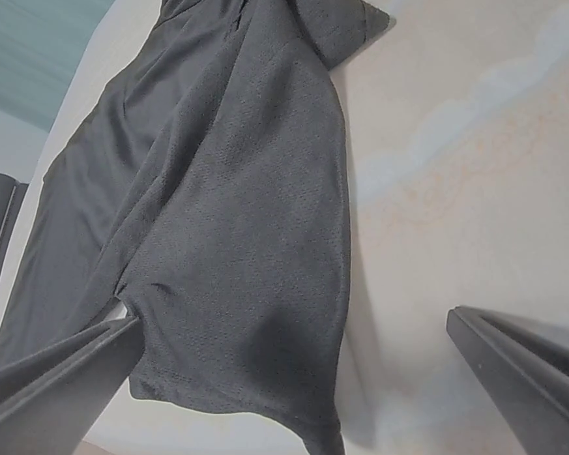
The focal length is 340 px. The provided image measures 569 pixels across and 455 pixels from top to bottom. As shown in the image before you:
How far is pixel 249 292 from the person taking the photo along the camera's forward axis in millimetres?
135

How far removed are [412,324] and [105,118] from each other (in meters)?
0.417

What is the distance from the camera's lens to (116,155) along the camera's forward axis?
300 millimetres

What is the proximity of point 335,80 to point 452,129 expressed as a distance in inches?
2.44

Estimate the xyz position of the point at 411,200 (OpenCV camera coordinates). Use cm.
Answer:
(4.2, -0.8, 10.8)

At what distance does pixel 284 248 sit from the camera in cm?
13.0

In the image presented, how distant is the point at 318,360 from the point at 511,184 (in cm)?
8.0

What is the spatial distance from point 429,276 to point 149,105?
0.916 ft

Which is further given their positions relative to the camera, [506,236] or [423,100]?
[423,100]

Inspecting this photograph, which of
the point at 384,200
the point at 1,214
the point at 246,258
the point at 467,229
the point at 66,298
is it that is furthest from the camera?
the point at 1,214

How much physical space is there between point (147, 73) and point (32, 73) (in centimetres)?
225.4

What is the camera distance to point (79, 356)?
0.072 m

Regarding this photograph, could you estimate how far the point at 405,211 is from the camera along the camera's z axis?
0.108 meters

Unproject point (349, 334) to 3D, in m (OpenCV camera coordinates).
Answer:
(0.021, 0.035, 0.110)

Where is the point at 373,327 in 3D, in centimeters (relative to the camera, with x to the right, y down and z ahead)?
(2.8, 3.2, 10.5)

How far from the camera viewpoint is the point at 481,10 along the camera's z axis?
99mm

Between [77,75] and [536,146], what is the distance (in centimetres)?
132.0

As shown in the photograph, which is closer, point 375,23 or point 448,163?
point 448,163

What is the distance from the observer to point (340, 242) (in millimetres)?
115

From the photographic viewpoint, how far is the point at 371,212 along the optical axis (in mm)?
116

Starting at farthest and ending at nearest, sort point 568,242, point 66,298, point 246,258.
point 66,298 > point 246,258 > point 568,242

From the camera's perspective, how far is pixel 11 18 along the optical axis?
135.8 cm
